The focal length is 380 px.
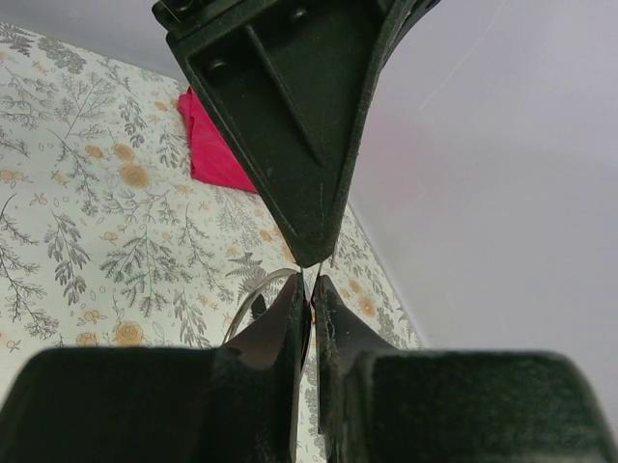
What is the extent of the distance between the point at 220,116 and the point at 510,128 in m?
0.663

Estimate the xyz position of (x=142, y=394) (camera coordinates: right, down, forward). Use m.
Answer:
(-0.015, 0.014, 0.032)

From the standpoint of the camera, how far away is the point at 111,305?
387 millimetres

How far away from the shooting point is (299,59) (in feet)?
0.386

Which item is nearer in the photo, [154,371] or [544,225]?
[154,371]

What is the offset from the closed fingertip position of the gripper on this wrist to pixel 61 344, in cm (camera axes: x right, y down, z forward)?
(-22.7, 8.0, 19.0)

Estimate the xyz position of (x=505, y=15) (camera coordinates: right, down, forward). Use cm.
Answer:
(33.6, -38.4, 65.1)

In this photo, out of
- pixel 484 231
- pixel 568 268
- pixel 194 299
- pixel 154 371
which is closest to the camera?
pixel 154 371

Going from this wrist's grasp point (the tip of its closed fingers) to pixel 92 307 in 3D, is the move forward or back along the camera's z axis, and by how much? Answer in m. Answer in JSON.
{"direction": "forward", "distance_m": 0.225}

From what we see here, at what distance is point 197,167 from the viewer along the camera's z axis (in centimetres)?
57.3

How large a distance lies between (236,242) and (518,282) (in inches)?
18.73

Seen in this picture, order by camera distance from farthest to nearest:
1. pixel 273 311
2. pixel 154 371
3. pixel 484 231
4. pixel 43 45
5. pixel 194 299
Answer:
pixel 484 231 → pixel 43 45 → pixel 194 299 → pixel 273 311 → pixel 154 371

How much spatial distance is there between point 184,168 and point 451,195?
48.2 centimetres

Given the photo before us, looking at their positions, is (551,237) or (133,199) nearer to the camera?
(133,199)

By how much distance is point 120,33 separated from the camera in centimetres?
63.2

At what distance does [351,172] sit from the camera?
12.4 centimetres

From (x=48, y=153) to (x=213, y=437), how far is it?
516 millimetres

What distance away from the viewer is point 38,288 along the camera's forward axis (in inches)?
13.84

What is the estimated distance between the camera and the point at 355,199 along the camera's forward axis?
0.870 meters

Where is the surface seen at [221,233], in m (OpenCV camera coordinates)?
(-0.131, -0.003, 0.544)

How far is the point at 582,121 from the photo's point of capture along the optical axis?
57.7 cm

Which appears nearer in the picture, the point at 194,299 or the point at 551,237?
the point at 194,299

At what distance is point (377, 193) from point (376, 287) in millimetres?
219

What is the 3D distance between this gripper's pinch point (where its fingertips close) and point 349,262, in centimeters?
57.5

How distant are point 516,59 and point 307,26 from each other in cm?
67.4

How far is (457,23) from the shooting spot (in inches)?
27.94

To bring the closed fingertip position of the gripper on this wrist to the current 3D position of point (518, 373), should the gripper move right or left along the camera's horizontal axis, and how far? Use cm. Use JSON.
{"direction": "right", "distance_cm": 1.9}
